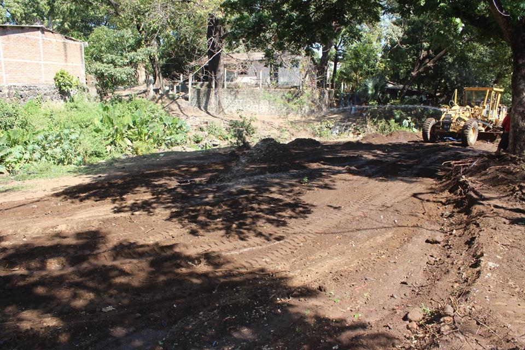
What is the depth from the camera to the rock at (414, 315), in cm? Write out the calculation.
Edges: (406, 315), (423, 315)
Physical span across the line of sight: about 18.4 cm
Span in pixels = 423 - 406 = 17 px
Focal length: about 430 px
Distance = focal length * physical span / span in pixels = 430 * 18.4 / 17 = 465.4 cm
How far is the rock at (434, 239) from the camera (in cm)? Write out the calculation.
Edges: (425, 240), (443, 240)
Physical span across the line of sight: about 27.5 cm
Span in pixels = 443 - 425 = 18 px
Distance = focal length * physical span / span in pixels = 430 * 27.5 / 18 = 656.9 cm
